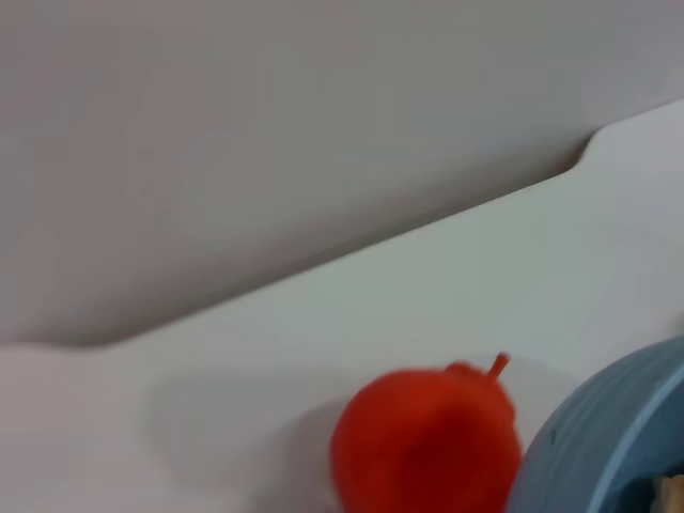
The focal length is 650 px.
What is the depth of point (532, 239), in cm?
39.6
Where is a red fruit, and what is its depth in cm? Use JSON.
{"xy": [425, 445], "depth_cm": 26.6}
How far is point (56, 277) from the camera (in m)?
0.315
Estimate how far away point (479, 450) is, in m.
0.262
